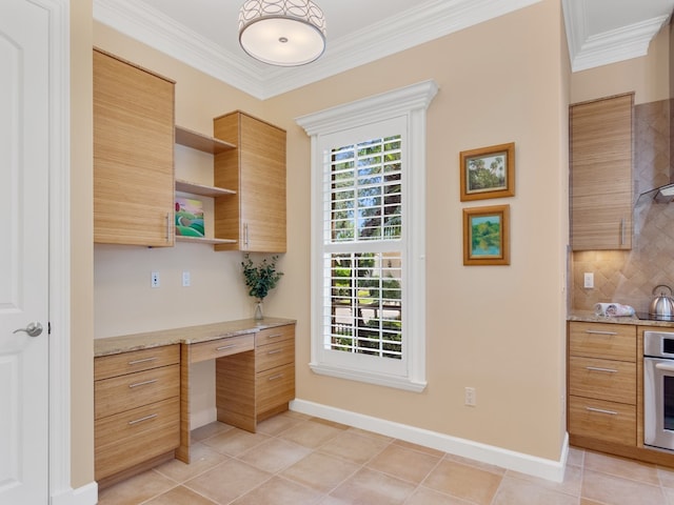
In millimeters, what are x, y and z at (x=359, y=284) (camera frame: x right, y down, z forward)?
(177, 251, 3205)

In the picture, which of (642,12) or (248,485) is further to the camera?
(642,12)

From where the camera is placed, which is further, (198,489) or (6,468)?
(198,489)

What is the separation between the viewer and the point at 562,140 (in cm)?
257

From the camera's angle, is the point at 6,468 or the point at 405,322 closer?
the point at 6,468

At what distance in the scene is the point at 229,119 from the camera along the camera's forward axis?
334cm

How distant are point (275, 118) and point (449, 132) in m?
1.72

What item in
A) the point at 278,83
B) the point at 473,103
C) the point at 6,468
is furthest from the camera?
the point at 278,83

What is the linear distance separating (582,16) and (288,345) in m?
3.37

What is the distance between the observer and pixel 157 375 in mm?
2559

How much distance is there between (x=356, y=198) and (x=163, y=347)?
1737mm

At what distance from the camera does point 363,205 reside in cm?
320

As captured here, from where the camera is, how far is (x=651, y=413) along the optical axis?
2.67 m

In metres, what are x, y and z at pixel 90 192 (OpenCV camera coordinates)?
(-1.33, -0.33, 2.21)

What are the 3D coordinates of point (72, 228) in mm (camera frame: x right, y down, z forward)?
(-1373, -123, 2125)

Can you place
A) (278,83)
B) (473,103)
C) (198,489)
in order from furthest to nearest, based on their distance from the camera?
(278,83) > (473,103) > (198,489)

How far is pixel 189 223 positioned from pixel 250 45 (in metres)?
1.51

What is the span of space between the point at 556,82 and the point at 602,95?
109cm

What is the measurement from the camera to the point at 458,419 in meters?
2.81

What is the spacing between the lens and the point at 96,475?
2.26 meters

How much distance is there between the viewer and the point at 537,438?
8.31ft

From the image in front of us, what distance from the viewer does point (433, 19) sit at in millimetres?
2936

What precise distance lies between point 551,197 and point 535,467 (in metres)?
1.66
